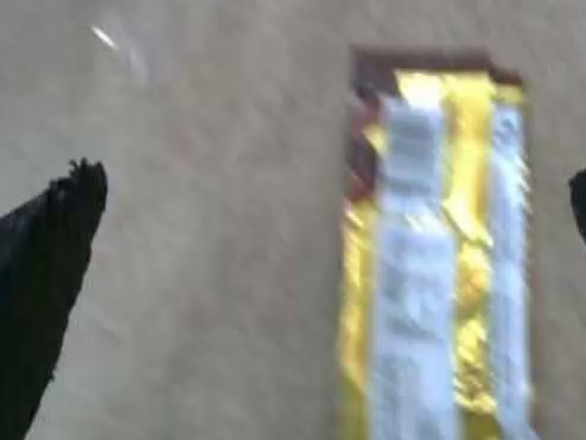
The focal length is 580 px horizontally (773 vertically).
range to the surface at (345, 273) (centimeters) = 23.5
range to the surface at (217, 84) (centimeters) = 30.4
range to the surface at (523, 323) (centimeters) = 21.9
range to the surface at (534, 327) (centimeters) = 21.7
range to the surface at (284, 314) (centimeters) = 25.1
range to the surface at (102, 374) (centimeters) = 27.1
